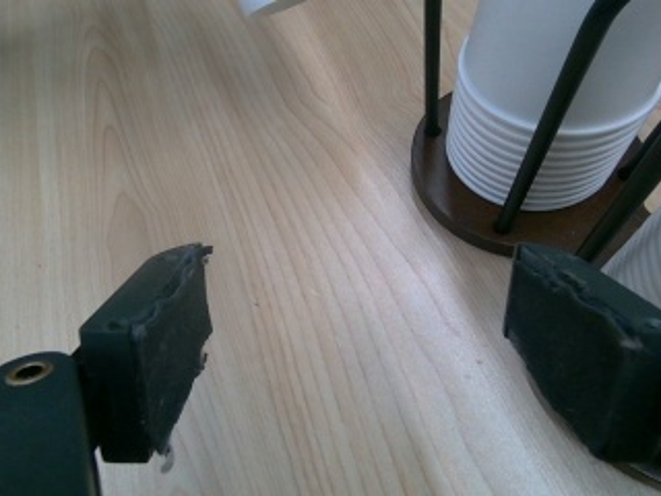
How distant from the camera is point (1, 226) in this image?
25.2cm

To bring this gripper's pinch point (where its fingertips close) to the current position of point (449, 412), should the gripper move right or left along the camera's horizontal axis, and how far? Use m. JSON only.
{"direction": "right", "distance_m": 0.040}

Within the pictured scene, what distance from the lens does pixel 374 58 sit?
0.928ft

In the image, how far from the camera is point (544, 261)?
3.51 inches

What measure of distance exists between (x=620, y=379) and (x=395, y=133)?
202mm

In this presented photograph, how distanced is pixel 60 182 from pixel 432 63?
0.721 feet

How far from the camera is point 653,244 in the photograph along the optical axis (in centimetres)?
13.5

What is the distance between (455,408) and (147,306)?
0.142 meters

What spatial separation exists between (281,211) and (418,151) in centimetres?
7.6

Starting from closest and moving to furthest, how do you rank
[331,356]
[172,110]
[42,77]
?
[331,356] < [172,110] < [42,77]

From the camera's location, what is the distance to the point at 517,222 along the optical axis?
7.92 inches

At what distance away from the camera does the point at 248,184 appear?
244 millimetres

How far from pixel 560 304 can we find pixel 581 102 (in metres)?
0.102

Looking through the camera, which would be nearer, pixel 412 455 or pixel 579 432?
pixel 579 432

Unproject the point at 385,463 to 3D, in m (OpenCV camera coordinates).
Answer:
(0.021, 0.082, 0.170)

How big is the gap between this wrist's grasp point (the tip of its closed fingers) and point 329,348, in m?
0.090

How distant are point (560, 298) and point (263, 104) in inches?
9.14

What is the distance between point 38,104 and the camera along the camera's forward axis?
30.1cm

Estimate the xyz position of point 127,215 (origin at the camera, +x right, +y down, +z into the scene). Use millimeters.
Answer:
(-112, -18, 244)

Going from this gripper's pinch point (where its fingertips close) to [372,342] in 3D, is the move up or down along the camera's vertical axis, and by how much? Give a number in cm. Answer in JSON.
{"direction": "down", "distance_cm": 3.4}

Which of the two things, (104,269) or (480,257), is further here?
(104,269)

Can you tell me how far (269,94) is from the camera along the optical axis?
27.8cm

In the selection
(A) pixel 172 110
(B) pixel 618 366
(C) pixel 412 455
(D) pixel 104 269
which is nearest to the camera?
(B) pixel 618 366

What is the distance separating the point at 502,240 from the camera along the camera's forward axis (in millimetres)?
199

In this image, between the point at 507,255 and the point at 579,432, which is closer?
the point at 579,432

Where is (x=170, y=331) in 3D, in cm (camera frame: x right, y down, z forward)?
(-2.8, 1.4, 7.7)

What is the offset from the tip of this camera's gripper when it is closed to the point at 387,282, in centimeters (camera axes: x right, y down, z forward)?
(1.9, 0.9, 9.4)
